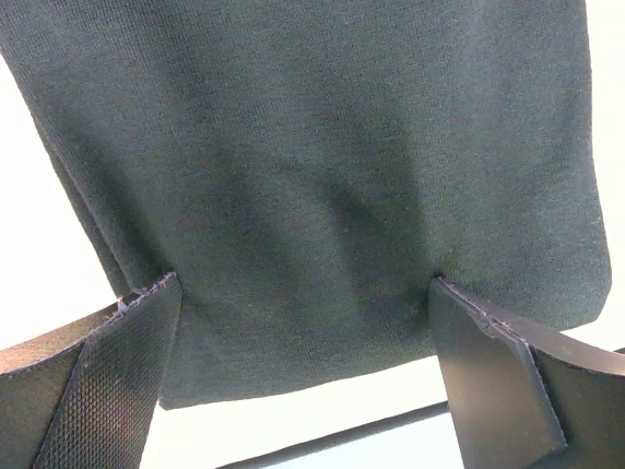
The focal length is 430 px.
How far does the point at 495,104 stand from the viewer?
12.7 cm

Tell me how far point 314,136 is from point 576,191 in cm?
8.7

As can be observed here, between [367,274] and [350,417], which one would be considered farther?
[350,417]

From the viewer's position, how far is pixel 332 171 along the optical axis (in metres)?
0.128

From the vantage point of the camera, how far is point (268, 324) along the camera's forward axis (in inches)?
5.67

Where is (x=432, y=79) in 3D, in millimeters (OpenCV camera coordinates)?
(33, -43, 118)

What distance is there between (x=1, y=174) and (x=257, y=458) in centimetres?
14.5

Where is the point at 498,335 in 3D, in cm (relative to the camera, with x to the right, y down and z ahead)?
(4.3, 2.3, 9.8)

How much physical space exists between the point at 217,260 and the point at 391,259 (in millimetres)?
56

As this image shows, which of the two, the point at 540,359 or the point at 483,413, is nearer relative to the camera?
the point at 540,359

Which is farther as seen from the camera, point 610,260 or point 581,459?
point 610,260

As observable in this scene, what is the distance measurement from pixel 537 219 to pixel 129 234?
13.1 centimetres

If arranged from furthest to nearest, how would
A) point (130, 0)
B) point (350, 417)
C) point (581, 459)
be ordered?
point (350, 417) → point (130, 0) → point (581, 459)

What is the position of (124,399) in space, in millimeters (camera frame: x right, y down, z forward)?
(-47, 41, 107)

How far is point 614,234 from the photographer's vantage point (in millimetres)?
149

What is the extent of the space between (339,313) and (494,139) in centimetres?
7.4

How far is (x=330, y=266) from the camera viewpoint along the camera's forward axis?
5.48 inches

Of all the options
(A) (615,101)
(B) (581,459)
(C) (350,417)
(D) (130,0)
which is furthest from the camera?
(C) (350,417)

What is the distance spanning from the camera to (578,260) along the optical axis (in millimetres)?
144

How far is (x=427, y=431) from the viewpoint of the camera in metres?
0.176

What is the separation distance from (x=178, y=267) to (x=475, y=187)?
9.8 centimetres

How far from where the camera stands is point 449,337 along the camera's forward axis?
0.130 metres

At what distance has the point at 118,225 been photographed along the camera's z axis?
131 mm
